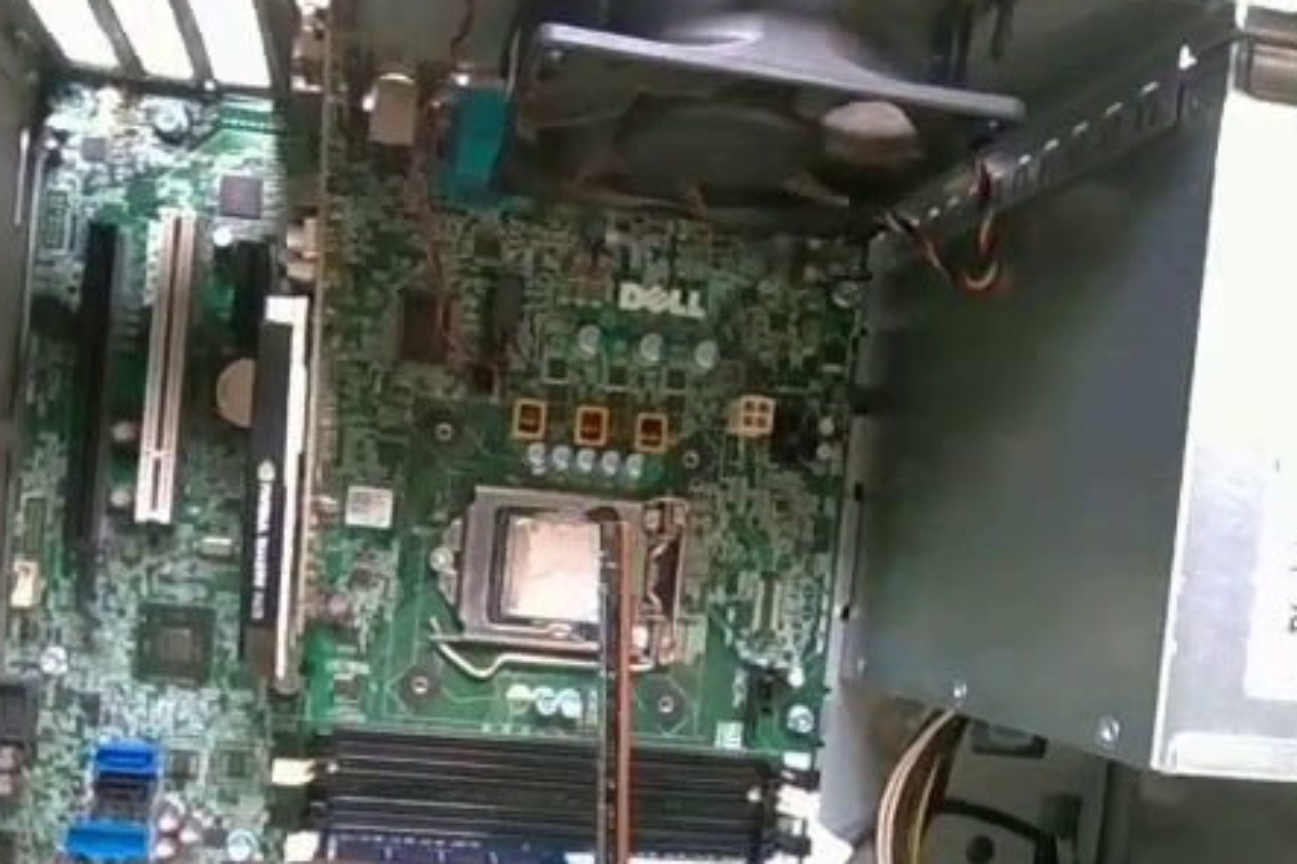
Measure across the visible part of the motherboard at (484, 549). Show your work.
Physical size ≈ 24.5 cm
Edge pixels: (13, 497), (831, 588)
Apparent size = √((831 - 13)² + (588 - 497)²) = 823 px
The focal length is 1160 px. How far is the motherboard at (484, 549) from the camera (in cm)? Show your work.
Depth = focal length × physical size / apparent size = 1160 × 24.5 / 823 = 34.5 cm
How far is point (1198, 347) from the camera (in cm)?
21.9
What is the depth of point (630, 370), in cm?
34.9
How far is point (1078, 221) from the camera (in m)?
0.261
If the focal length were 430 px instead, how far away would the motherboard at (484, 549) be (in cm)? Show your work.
Depth = focal length × physical size / apparent size = 430 × 24.5 / 823 = 12.8 cm
